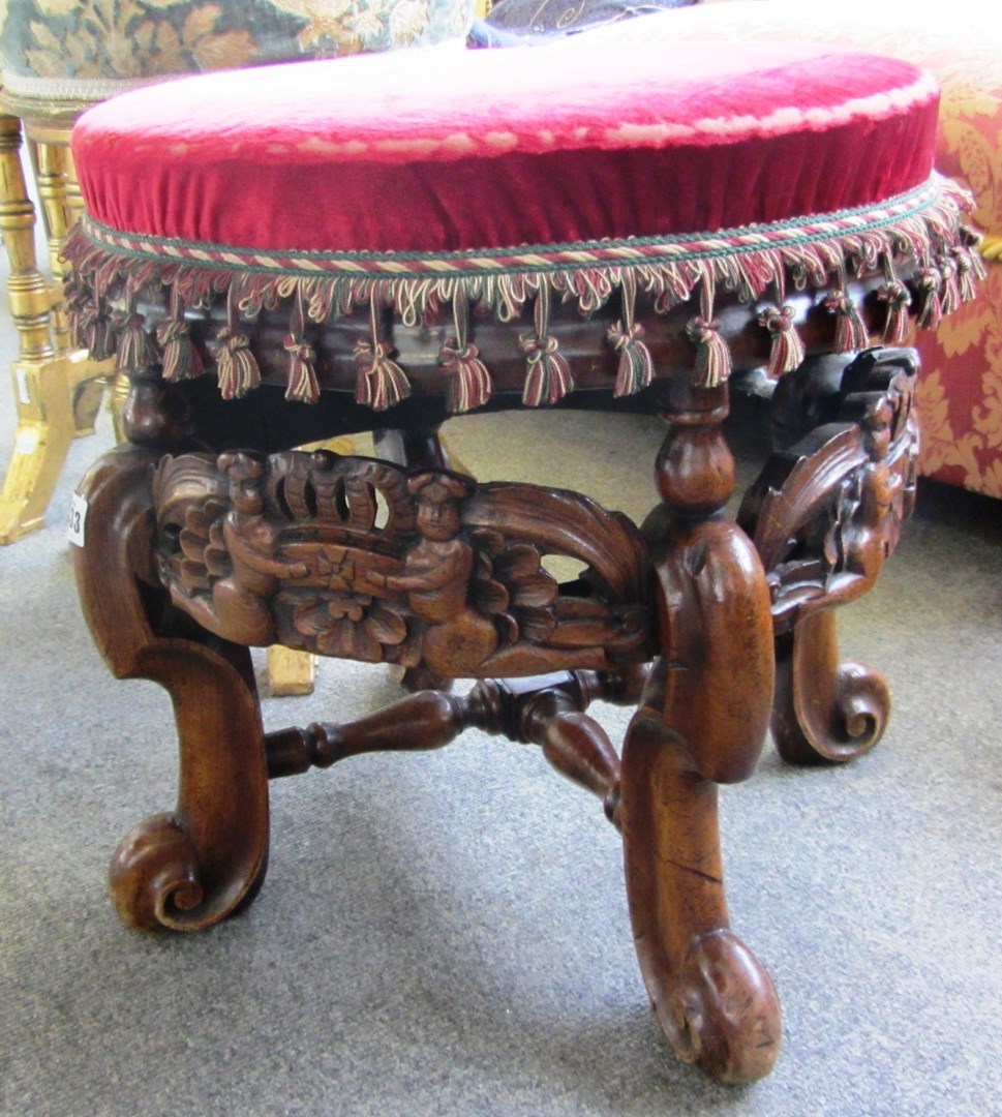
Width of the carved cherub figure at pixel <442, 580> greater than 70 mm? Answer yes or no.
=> no
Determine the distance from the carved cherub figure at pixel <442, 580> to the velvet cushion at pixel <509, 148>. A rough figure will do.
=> About 224 mm apart.
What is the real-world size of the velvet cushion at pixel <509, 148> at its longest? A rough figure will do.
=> That's around 419 mm.
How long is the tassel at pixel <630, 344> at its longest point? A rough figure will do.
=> Somewhere around 60 mm.
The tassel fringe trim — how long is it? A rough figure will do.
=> It's about 449 mm long.
